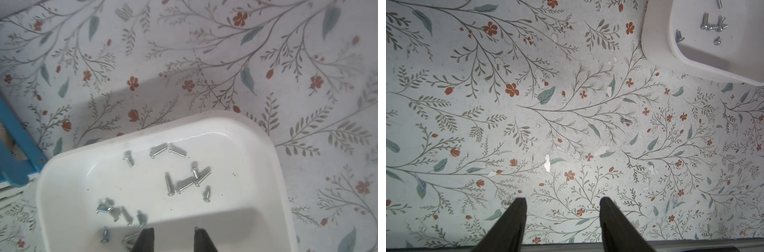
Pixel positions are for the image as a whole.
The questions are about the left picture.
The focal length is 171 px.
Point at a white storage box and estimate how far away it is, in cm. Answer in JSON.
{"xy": [283, 203], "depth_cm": 13.7}
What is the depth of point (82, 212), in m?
0.236
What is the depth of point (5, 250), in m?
0.289
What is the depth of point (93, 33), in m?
0.237
